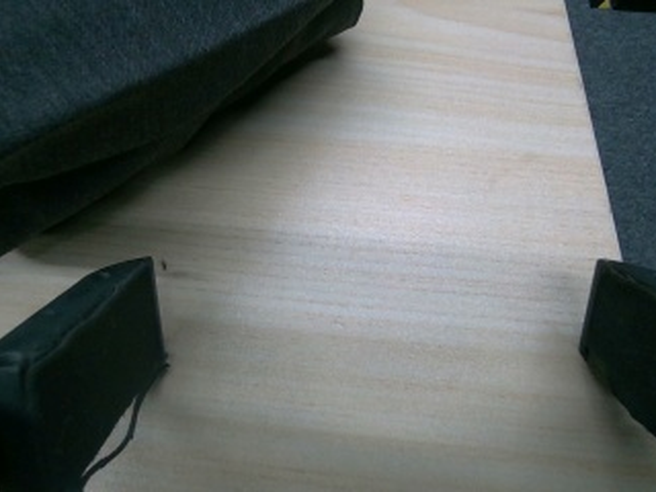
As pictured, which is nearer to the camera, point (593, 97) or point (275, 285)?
point (275, 285)

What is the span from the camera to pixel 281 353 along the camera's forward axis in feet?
0.32

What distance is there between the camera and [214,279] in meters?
0.11

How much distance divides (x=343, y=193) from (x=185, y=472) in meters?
0.07

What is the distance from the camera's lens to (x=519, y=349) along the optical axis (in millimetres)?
100

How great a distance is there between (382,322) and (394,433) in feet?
0.08

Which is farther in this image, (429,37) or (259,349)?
(429,37)

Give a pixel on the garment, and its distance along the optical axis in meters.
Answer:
[72,93], 0.071 meters

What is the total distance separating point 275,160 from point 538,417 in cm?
8.8

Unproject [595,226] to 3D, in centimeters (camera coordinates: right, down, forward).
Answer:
(6.9, -0.5, 11.4)

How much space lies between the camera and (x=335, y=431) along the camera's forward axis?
3.62 inches

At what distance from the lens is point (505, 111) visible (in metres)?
0.13

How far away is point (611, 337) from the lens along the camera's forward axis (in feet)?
0.26

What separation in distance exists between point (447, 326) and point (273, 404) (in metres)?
0.04

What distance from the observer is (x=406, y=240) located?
0.365 ft

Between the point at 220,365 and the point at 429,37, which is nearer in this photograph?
the point at 220,365

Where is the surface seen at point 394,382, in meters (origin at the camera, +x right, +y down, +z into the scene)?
(0.014, 0.030, 0.096)

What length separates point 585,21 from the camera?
121.3 centimetres
